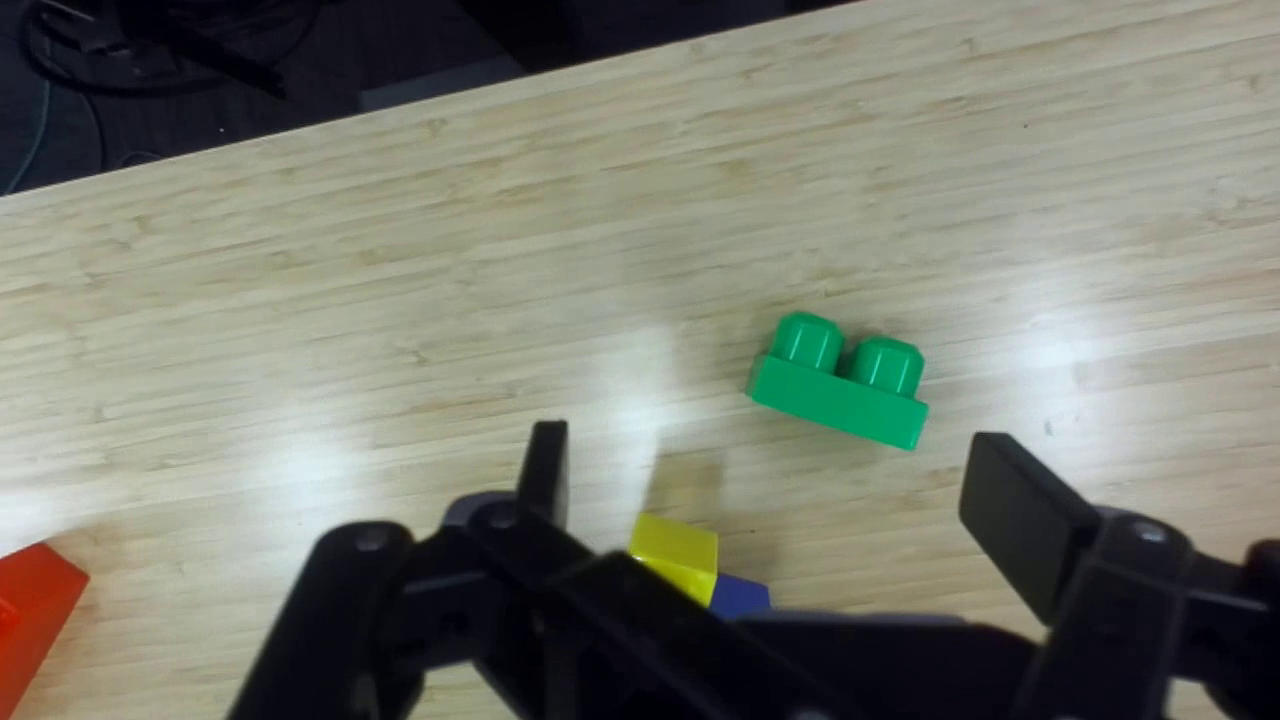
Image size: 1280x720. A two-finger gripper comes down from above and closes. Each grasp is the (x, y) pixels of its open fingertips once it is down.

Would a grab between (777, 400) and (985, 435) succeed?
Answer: No

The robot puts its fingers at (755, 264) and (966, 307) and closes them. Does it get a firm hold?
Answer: No

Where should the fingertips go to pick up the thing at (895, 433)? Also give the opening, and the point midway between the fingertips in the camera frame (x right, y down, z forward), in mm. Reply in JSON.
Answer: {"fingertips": [[813, 436], [860, 304]], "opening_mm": 59, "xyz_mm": [83, 4, 309]}

